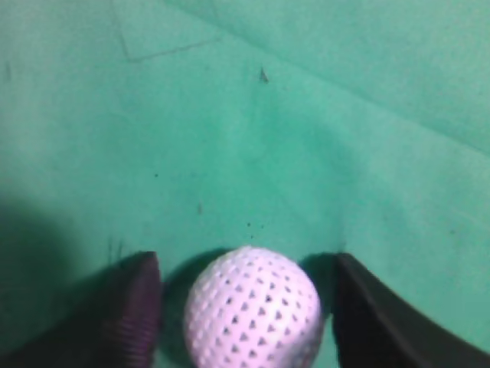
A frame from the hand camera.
the ball located at (253, 311) up/down offset (gripper frame)	0.1cm down.
fingertip-to-ball located at (253, 311) lateral offset	0.2cm to the right.
